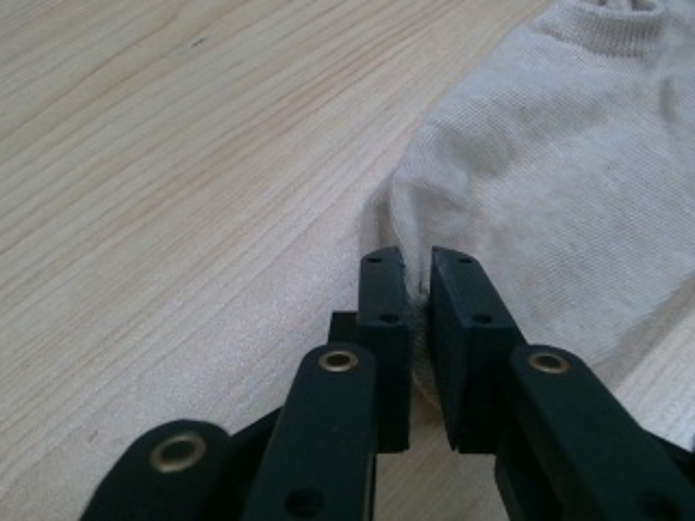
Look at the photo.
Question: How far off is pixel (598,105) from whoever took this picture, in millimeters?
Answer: 149 mm

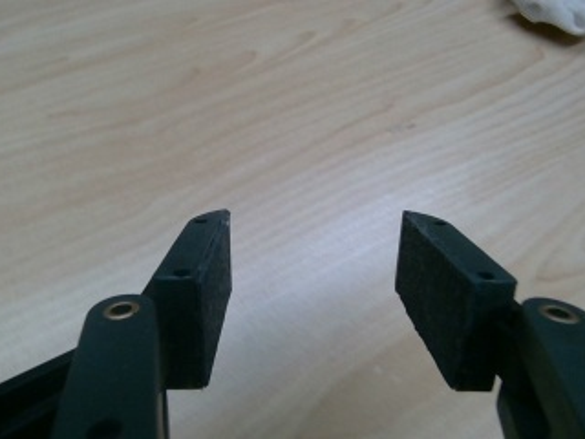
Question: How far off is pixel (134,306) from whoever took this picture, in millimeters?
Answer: 69 mm

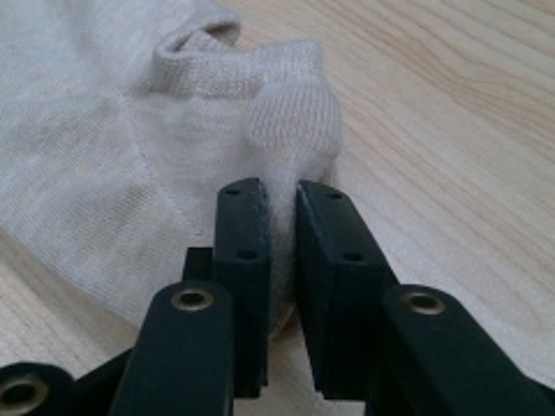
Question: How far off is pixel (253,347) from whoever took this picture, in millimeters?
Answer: 78 mm

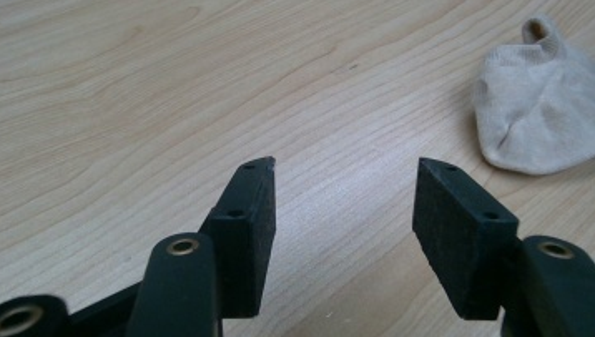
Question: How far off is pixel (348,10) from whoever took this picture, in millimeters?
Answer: 256 mm

